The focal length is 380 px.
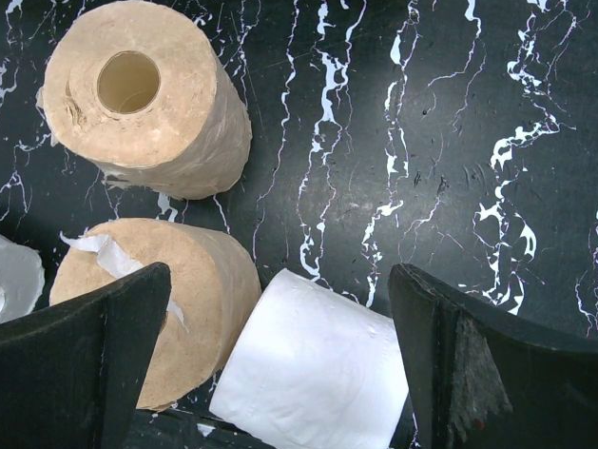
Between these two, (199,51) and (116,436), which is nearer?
(116,436)

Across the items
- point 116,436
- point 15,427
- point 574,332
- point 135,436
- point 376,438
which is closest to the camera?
point 15,427

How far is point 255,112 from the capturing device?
33.0 centimetres

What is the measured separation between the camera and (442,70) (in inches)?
12.51

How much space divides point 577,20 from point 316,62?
8.66 inches

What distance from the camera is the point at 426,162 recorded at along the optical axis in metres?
0.312

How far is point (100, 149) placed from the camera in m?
0.226

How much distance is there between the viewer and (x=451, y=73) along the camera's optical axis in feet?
1.040

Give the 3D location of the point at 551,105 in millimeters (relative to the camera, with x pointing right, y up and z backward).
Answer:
(209, 99, -307)

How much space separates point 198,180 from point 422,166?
0.596ft

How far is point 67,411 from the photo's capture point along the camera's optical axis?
0.081 m

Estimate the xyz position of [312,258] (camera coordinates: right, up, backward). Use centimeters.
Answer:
(1.1, -2.8, -31.4)

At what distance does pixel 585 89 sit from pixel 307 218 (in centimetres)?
25.2

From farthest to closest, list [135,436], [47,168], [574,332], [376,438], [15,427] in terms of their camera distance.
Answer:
[47,168], [135,436], [574,332], [376,438], [15,427]

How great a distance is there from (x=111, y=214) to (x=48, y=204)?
6.3 centimetres

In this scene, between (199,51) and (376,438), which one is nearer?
(376,438)

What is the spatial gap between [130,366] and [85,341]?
0.095 feet

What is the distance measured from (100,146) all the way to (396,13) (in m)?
0.267

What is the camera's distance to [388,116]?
0.319m

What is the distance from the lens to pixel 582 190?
11.76 inches

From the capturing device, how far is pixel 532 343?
6.6 centimetres

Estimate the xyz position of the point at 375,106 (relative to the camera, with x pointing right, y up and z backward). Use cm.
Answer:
(6.5, 10.1, -32.1)

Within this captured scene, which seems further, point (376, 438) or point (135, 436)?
point (135, 436)
